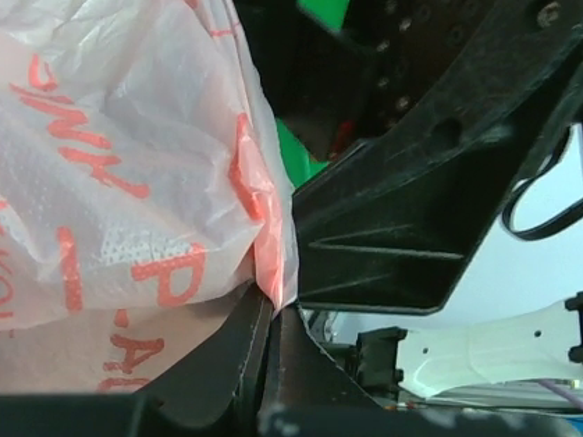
Point (326, 288) sits 0.17 metres from the camera.
The range from the camera to point (395, 151) is 0.14 metres.
In this image, the depth of point (331, 121) is roughly 0.21 metres.
